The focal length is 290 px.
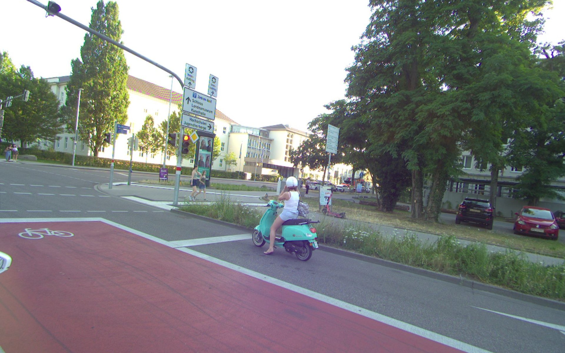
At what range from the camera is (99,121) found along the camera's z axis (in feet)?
128

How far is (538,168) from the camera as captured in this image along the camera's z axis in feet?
87.1

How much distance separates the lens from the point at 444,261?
6.58m

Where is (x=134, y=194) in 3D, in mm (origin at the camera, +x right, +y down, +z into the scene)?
(-7751, 472, 15031)

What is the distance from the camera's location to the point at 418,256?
22.4 feet

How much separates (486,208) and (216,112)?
1544 centimetres

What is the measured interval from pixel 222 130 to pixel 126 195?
62.0 meters

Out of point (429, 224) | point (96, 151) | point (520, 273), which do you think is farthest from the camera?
point (96, 151)

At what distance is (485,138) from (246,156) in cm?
6388

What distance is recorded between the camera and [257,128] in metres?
78.2

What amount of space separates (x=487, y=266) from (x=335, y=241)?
3.40m

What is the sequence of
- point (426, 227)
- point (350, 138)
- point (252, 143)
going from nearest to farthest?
point (426, 227) → point (350, 138) → point (252, 143)

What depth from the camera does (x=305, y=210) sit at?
6.50 m

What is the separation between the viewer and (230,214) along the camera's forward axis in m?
9.80

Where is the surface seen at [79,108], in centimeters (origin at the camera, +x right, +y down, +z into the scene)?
(-2571, -915, 3664)

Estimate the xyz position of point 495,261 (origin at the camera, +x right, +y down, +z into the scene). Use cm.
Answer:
(459, 162, 630)

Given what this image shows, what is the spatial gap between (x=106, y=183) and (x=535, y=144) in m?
36.4

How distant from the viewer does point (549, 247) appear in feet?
37.1

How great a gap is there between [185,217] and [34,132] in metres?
37.9

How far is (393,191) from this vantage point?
19680 mm

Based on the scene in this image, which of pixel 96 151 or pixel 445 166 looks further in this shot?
pixel 96 151

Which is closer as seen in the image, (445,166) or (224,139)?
(445,166)

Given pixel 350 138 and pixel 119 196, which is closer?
pixel 119 196
